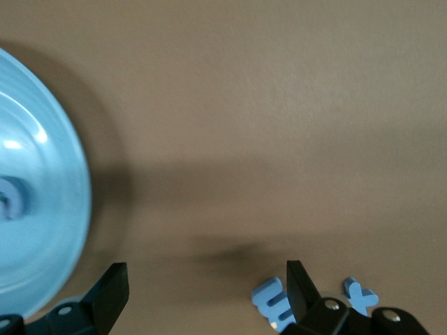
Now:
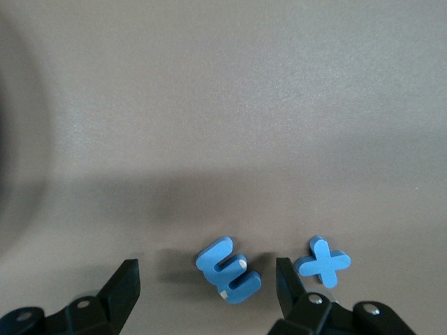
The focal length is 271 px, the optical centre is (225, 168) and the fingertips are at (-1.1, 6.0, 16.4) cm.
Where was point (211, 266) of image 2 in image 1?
[264, 302]
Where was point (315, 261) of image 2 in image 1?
[349, 299]
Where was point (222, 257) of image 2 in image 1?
[274, 295]
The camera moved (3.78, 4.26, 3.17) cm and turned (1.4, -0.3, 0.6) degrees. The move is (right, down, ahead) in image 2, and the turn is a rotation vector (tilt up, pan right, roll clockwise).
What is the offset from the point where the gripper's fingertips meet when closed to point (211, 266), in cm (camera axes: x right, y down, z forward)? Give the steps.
Match in image 1: (264, 302)
Lens distortion: small
Corrected for the turn = (264, 302) rotated by (-1.4, 0.3, -0.6) degrees = (267, 310)
Disparity in x = 267 - 211 = 56 px
Pixels from centre = 267 - 225 = 42 px
Depth = (focal length * move right - pixels from centre * move ahead) / disparity = (271 * 3.78 - 42 * 3.17) / 56 = (1024.38 - 133.14) / 56 = 891.24 / 56 = 15.9 cm
Right of the camera = (x - centre x) * depth / focal length = (211 - 225) * 15.9 / 271 = -0.8 cm
Down from the camera = (y - centre y) * depth / focal length = (266 - 168) * 15.9 / 271 = 5.7 cm
Offset = (right, down, depth) - fingertips = (-0.8, 5.7, 15.9) - (-1.1, 6.0, 16.4) = (0.3, -0.3, -0.5) cm
Between the fingers? yes
